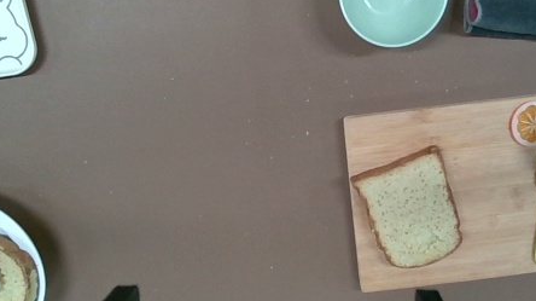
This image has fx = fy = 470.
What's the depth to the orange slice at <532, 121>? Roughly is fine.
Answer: It's 573 millimetres away.
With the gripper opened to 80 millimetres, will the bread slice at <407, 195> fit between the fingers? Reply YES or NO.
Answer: NO
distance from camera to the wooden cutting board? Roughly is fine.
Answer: Looks like 590 millimetres.
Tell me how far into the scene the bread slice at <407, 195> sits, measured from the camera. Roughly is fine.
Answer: Close to 571 millimetres.
